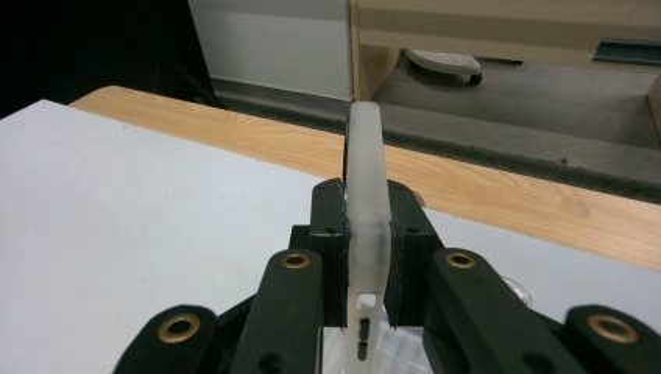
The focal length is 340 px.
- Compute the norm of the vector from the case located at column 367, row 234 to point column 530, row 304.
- 19.5 centimeters
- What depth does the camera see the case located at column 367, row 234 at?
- 8.2 centimeters
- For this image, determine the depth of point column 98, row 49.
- 121.4 centimeters
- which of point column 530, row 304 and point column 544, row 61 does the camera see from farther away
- point column 544, row 61
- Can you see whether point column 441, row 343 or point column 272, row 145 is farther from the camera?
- point column 272, row 145
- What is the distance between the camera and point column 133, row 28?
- 128.7 centimeters
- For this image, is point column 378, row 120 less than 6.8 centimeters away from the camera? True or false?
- false
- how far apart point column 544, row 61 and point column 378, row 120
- 120.1 centimeters
